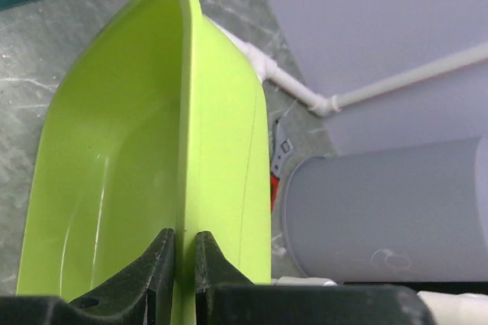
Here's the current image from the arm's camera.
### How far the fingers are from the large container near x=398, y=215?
About 418 mm

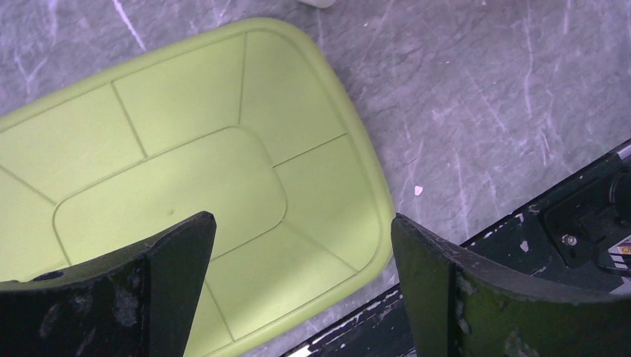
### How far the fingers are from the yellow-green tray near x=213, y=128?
About 128 mm

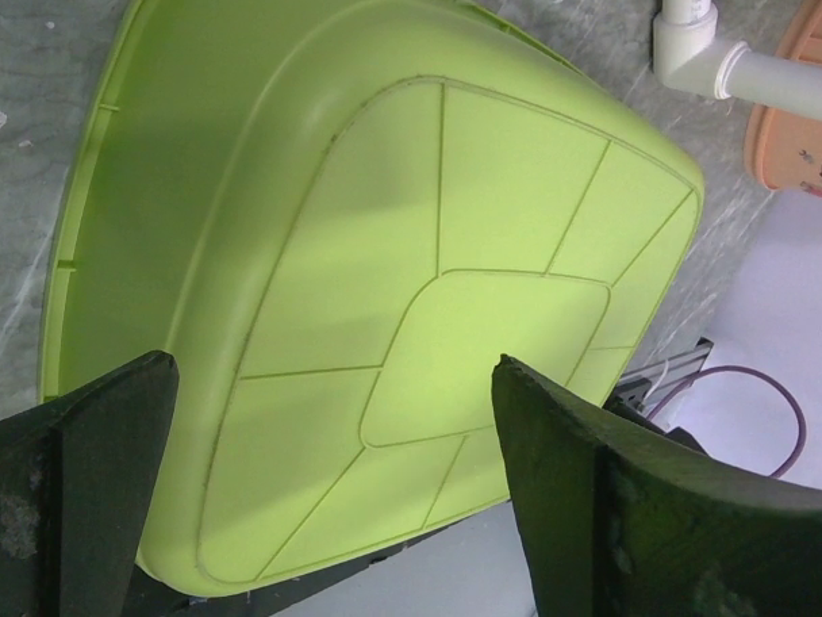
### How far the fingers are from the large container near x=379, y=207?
About 57 mm

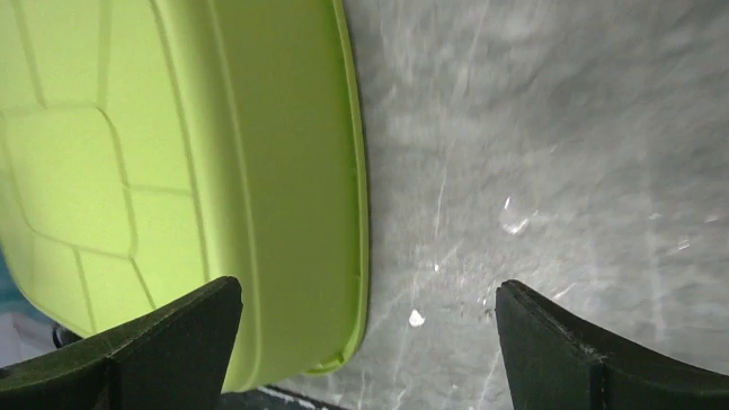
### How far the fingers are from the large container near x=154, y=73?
About 141 mm

